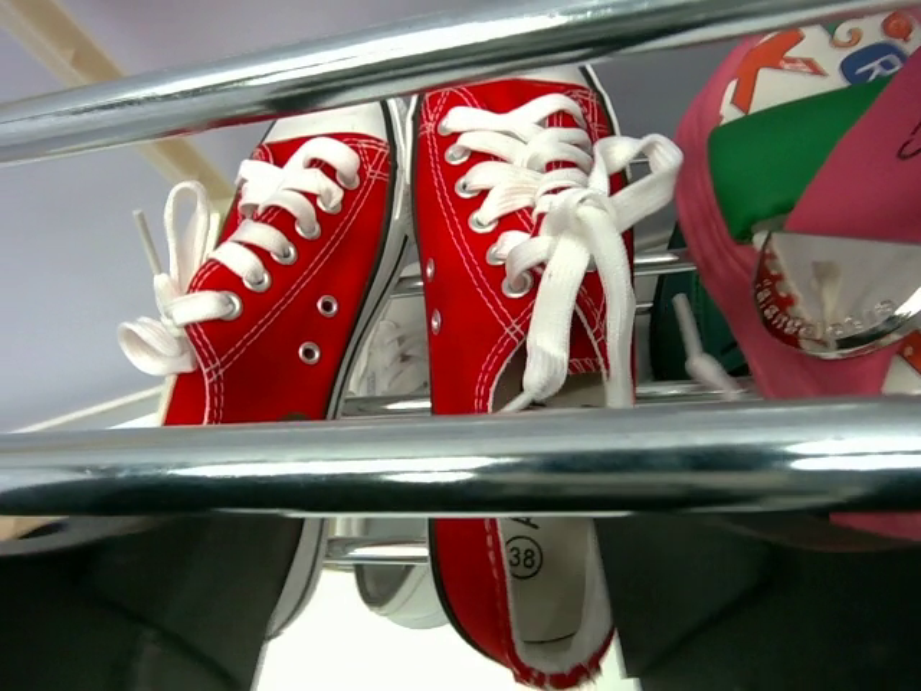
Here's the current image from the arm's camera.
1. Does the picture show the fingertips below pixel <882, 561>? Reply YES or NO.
NO
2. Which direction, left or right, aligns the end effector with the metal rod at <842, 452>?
right
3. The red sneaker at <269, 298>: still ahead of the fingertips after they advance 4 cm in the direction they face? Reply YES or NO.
YES
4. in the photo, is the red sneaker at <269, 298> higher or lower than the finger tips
higher
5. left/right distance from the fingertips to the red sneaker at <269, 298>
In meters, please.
left: 0.061
